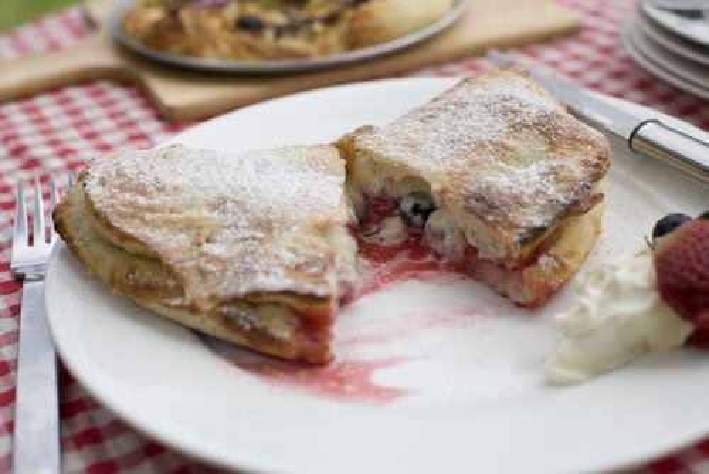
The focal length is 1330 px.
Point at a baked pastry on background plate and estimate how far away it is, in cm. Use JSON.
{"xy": [221, 240], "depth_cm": 50.3}
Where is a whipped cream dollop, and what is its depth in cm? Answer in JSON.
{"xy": [614, 321], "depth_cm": 46.7}
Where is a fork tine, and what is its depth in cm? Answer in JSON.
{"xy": [19, 217], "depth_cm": 57.9}
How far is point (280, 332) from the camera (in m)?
0.482
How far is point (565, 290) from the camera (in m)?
0.523
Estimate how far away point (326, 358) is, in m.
0.487
